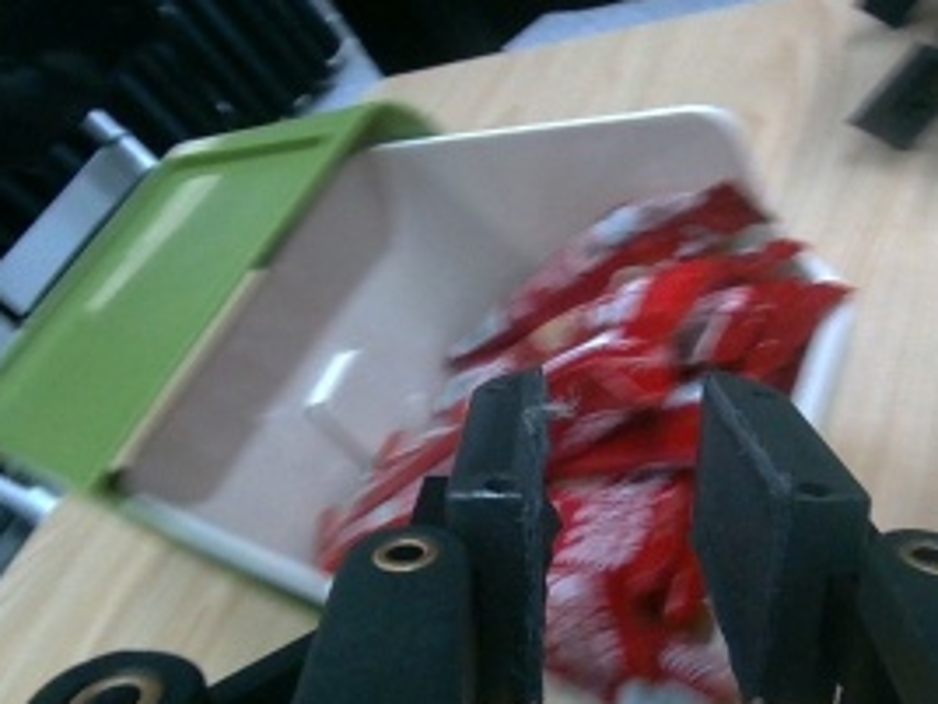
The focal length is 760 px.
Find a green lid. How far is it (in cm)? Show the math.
Position in the image: (61, 404)
Edges: (8, 457), (326, 112)
Apparent size = √((326 − 8)² + (457 − 112)²) = 469 px
True size ≈ 14.5 cm
Depth = focal length × true size / apparent size = 760 × 14.5 / 469 = 23.5 cm
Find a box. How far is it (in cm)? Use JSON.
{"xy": [225, 355], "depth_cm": 21.7}
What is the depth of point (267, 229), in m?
0.220
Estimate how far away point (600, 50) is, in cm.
45.7
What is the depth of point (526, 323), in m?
0.237
